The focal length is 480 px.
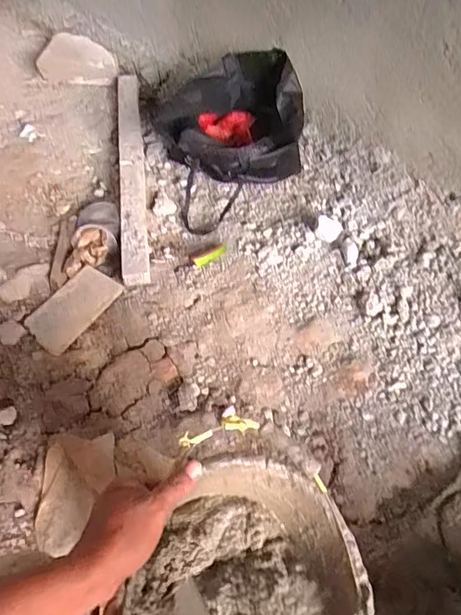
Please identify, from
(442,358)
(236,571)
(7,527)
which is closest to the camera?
(236,571)

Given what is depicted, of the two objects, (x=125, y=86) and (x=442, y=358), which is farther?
(x=125, y=86)

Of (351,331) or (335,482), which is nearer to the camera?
(335,482)

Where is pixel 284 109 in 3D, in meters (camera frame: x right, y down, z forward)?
(0.130, -0.474, 1.155)

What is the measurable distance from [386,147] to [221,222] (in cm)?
41.6

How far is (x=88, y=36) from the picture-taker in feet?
3.551

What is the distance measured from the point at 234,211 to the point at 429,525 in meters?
0.721

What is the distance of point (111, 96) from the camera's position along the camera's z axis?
4.240 feet

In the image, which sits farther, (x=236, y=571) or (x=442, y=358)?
(x=442, y=358)

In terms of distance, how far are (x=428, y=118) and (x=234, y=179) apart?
1.422ft

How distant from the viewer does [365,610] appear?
0.477 m

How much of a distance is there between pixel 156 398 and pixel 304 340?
0.289m

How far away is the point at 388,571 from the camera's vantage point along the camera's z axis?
636 millimetres

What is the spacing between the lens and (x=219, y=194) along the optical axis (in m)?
1.127

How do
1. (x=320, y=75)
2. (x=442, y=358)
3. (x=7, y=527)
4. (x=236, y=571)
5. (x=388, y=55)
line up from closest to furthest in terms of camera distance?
1. (x=236, y=571)
2. (x=7, y=527)
3. (x=442, y=358)
4. (x=388, y=55)
5. (x=320, y=75)

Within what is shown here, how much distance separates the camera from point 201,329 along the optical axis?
91.9 cm

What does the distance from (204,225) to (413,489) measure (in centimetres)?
68.0

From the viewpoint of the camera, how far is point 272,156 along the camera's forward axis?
1.075m

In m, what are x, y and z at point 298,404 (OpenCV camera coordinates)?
(0.116, 0.167, 0.832)

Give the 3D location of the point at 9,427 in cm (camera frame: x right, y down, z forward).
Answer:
(-35.1, 19.1, 76.8)

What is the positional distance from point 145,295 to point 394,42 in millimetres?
747

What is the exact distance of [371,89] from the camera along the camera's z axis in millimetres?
1103

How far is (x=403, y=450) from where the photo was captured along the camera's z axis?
77.7cm
